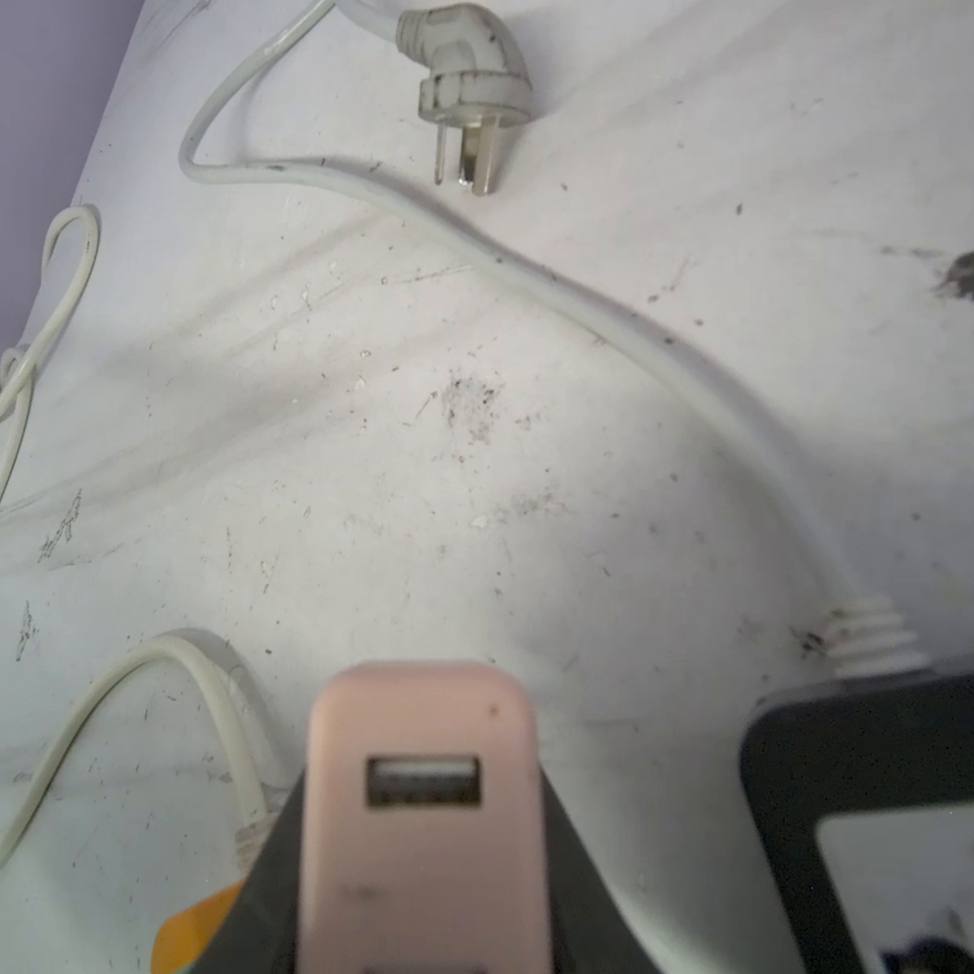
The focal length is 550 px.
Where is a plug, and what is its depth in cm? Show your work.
Location: (477, 92)
Opposite edges: (419, 110), (528, 79)
Size in pixels = sqrt((528 - 419)^2 + (110 - 79)^2) = 113 px
Physical size: about 3.2 cm
Depth = focal length * physical size / size in pixels = 550 * 3.2 / 113 = 15.6 cm
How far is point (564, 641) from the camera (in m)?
0.132
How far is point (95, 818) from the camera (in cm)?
22.0
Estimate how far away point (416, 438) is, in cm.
17.3
